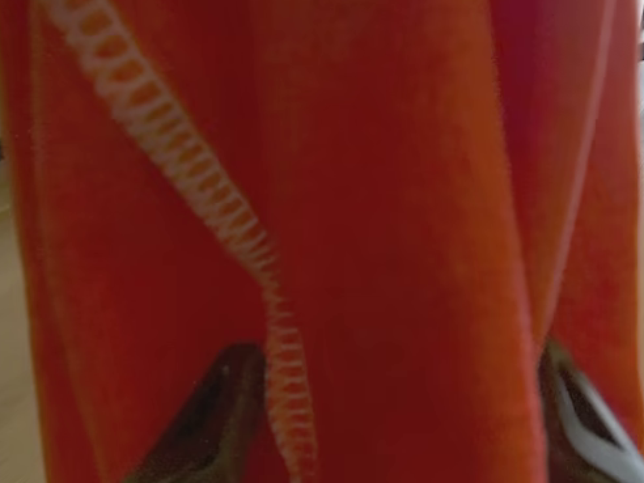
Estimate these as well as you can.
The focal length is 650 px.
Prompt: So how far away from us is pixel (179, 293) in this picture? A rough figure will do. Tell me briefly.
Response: Pixel (179, 293) is at a depth of 0.11 m.

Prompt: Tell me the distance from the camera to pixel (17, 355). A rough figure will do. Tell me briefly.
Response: Judging by eye, pixel (17, 355) is 0.91 m from the camera.

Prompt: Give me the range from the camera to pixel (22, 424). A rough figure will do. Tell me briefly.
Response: The distance between the lens and pixel (22, 424) is 0.81 m.

